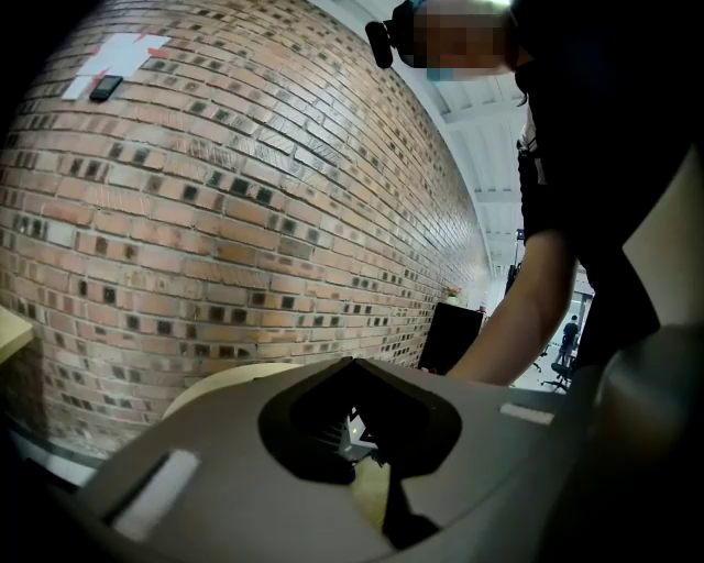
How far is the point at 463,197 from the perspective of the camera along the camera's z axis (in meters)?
1.71

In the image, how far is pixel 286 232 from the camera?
499 mm

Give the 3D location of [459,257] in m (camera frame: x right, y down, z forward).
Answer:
(1.319, -0.262, 1.833)

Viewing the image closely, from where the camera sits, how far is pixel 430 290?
4.424 ft

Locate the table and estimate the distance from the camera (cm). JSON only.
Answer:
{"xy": [215, 385], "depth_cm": 32.4}

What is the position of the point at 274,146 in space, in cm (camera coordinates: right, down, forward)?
(-24.3, -41.5, 41.0)

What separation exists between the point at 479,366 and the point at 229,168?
2.296 ft

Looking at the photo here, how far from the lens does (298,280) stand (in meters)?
0.56

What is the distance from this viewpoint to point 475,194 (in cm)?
244.9

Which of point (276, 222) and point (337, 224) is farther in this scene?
point (337, 224)

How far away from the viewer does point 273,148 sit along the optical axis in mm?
410

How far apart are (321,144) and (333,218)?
0.28 metres

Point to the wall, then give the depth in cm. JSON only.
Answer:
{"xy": [219, 219], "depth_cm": 36.7}

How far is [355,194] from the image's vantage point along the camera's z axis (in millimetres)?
649

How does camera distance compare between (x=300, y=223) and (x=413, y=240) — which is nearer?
(x=300, y=223)

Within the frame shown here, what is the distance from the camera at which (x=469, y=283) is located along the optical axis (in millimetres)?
2510

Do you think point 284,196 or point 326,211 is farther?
point 326,211

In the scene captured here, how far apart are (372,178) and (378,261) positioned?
0.40 meters

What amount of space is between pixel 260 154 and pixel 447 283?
1.83 metres
